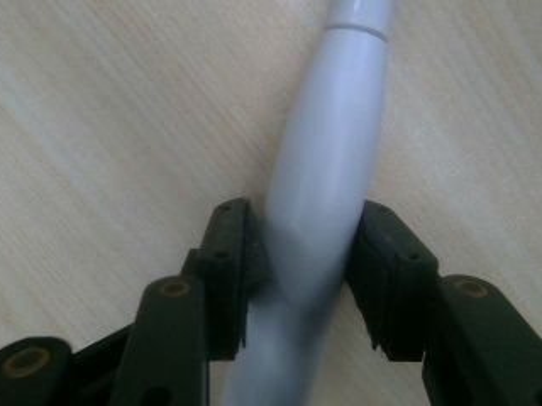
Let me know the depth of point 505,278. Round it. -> 12 centimetres
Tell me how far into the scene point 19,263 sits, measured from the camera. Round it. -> 12 centimetres
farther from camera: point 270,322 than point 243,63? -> No
